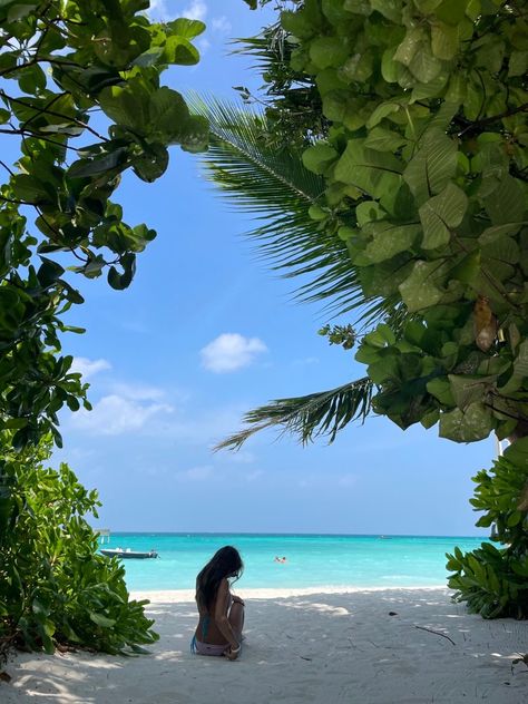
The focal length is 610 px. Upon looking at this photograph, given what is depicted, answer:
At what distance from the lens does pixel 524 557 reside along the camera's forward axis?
4.07m

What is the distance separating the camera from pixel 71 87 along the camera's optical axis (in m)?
1.06

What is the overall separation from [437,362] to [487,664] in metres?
2.98

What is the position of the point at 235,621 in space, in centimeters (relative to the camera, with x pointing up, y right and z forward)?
(-179, -19, 406)

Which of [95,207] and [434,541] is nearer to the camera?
[95,207]

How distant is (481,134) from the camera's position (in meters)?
0.93

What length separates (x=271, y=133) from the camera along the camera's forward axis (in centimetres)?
385

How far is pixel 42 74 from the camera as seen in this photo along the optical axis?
126 cm

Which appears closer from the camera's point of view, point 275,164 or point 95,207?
point 95,207

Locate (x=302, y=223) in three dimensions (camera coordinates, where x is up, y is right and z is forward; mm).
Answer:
(1093, 327, 5172)

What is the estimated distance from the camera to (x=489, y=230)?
628 millimetres

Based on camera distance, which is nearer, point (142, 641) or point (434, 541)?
point (142, 641)

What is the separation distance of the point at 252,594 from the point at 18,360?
22.8 feet

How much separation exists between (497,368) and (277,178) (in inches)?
183

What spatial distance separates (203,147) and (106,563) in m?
3.28

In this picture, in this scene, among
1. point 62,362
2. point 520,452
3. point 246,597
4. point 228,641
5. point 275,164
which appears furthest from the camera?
point 246,597

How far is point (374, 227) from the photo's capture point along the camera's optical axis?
2.21 feet

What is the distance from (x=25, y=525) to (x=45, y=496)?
265 mm

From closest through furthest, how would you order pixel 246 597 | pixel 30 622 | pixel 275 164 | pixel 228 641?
pixel 30 622 → pixel 228 641 → pixel 275 164 → pixel 246 597

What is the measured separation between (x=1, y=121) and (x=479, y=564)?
421 centimetres

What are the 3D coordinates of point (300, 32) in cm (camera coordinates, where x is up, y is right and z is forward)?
(48, 5, 92)

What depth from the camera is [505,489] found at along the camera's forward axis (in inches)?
155

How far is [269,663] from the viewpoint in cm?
367
